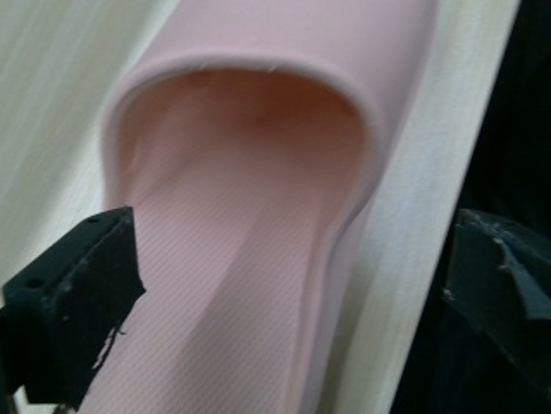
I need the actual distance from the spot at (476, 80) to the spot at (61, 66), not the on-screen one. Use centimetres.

About 20.3 centimetres, straight-line.

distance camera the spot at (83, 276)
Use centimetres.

It's 6.9 centimetres away.

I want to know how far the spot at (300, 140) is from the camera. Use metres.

Estimated at 0.167 metres.

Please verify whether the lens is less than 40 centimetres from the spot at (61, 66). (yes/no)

Yes.

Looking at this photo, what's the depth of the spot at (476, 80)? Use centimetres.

Close to 17.5 centimetres.

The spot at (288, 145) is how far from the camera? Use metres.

0.167 metres.

